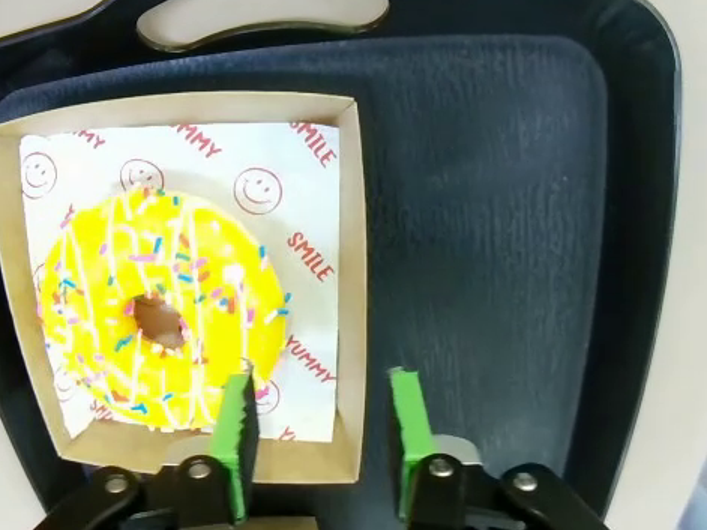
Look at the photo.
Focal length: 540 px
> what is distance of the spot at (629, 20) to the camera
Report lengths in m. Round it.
0.16 metres
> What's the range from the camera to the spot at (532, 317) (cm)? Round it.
22 centimetres
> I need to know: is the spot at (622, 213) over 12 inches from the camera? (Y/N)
N
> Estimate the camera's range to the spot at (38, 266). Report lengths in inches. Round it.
7 inches
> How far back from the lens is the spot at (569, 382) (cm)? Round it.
23 centimetres
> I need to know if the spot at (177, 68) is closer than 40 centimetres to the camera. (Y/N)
Y
